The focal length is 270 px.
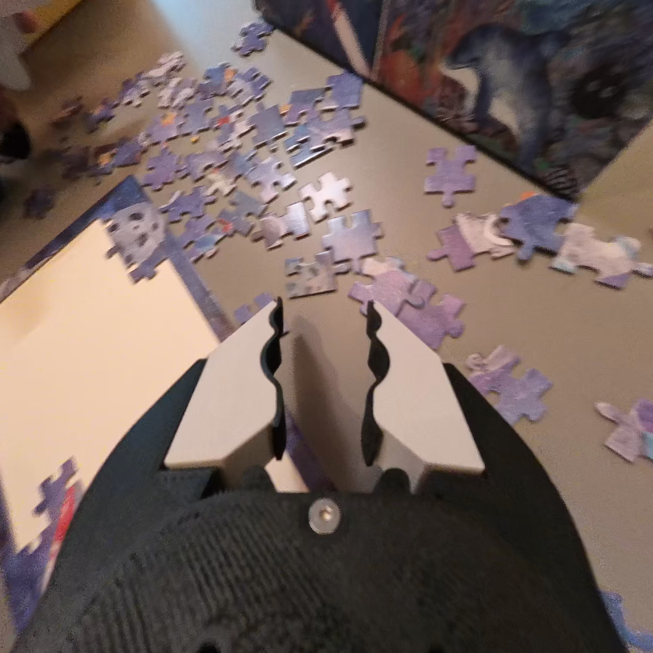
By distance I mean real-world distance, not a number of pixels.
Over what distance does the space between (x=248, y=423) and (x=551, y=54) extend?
7.69 inches

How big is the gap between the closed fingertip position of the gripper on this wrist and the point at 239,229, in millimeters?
92

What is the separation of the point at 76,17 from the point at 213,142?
304 mm

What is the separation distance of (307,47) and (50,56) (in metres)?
0.32

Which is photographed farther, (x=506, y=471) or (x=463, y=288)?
(x=463, y=288)

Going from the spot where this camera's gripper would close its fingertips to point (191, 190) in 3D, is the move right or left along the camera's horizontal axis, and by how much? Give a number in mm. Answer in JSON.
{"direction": "left", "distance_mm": 105}

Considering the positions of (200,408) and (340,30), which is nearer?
(200,408)

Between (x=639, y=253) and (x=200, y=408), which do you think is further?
(x=639, y=253)

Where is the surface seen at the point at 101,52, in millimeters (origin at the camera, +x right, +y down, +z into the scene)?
(-236, -287, 287)

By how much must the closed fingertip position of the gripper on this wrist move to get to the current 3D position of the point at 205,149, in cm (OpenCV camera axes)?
(-9.8, -12.8, 6.8)

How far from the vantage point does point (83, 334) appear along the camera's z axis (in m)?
0.20

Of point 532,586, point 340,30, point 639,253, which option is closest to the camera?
point 532,586

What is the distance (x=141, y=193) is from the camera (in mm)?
226

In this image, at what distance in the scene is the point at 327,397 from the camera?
6.07 inches

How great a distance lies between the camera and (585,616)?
0.04 metres

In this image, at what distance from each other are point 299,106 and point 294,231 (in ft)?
0.35

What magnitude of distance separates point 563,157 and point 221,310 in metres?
0.21

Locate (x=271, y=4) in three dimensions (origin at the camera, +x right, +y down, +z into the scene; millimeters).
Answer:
(-45, -260, 221)

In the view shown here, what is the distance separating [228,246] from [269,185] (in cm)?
5.3

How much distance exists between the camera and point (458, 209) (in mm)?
162

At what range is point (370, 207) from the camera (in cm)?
17.5

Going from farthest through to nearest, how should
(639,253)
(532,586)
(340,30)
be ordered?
(340,30) → (639,253) → (532,586)

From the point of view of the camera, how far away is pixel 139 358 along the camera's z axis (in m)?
0.19

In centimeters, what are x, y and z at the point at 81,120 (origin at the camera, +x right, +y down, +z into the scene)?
(-24.1, -20.2, 26.9)

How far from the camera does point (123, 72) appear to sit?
0.27m

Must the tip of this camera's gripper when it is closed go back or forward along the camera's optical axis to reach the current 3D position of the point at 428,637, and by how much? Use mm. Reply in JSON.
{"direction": "back", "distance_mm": 115}

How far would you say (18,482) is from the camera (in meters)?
0.19
